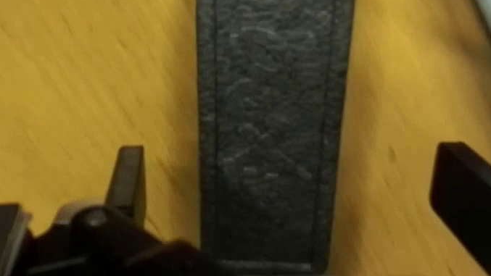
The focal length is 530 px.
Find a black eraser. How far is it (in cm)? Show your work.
Pixel: (274, 109)
Endpoints: (198, 107), (342, 107)
Size in the image = 342 - 198 = 144 px
Physical size: about 5.1 cm
Depth = focal length * physical size / size in the image = 530 * 5.1 / 144 = 18.8 cm
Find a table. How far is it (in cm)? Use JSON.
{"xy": [72, 64], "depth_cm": 21.4}
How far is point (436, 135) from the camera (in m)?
0.21
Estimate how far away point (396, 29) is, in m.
0.20
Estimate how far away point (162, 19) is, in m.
0.20
